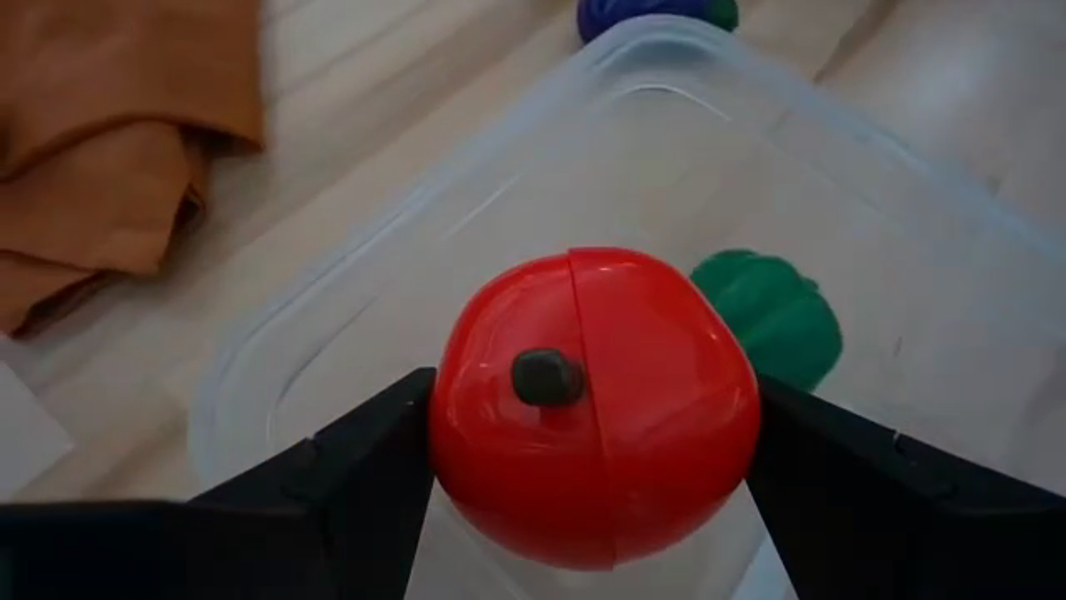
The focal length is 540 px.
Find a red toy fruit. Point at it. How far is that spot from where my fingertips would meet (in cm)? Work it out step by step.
Where the fingertips would meet: at (586, 400), depth: about 11.0 cm
Red toy fruit: at (593, 405), depth: about 8.1 cm
Ahead = object depth - fingertip depth = 8.1 - 11.0 = -2.9 cm
Right of the fingertips: about -0.2 cm
Down from the fingertips: about -0.4 cm
Total distance = sqrt(ahead^2 + right^2 + down^2) = sqrt((-2.9)^2 + (-0.2)^2 + (-0.4)^2) = 2.9 cm
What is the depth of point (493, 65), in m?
0.242
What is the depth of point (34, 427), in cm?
15.8
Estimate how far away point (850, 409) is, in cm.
18.4
